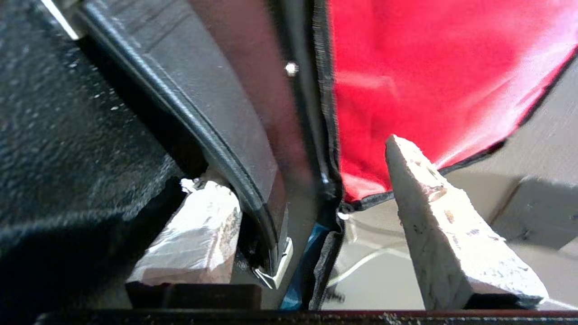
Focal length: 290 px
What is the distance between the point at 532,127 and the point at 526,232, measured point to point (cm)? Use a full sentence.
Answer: As the crow flies, the point at 532,127 to the point at 526,232 is 20.2 centimeters.
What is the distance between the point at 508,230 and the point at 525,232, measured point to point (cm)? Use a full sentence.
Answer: As the crow flies, the point at 508,230 to the point at 525,232 is 2.2 centimeters.
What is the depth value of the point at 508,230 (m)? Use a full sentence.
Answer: The camera is separated from the point at 508,230 by 0.432 meters.
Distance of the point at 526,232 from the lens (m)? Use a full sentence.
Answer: The estimated depth of the point at 526,232 from the camera is 0.410 meters.
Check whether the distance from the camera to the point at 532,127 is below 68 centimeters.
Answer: Yes.
